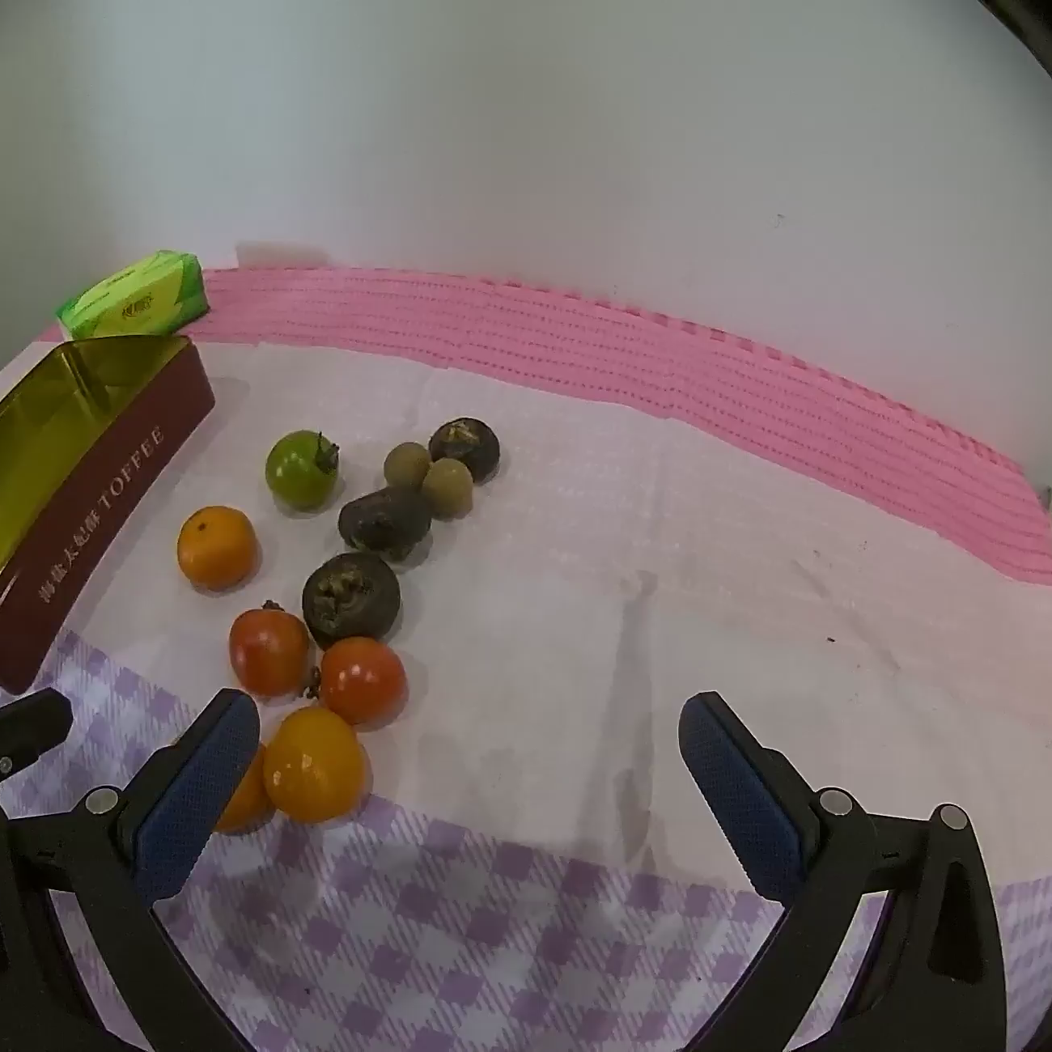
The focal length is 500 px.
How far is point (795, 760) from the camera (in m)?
0.17
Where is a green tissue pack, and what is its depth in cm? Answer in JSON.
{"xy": [152, 297], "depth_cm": 33.0}
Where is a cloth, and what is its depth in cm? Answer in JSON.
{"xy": [701, 509], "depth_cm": 24.4}
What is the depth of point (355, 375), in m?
0.31
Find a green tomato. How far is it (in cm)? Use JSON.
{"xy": [301, 469], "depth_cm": 22.3}
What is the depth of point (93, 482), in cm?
20.6
